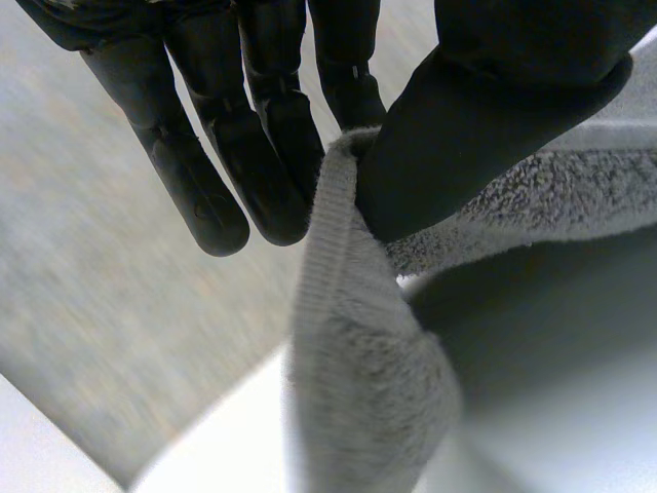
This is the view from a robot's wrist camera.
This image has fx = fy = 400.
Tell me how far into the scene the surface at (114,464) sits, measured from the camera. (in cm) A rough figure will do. 55
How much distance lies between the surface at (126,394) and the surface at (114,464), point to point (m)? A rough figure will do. 0.10
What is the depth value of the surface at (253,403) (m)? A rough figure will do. 0.51
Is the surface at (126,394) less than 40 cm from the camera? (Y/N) N
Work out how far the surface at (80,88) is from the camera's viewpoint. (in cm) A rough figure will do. 53
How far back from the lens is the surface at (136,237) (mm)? 550
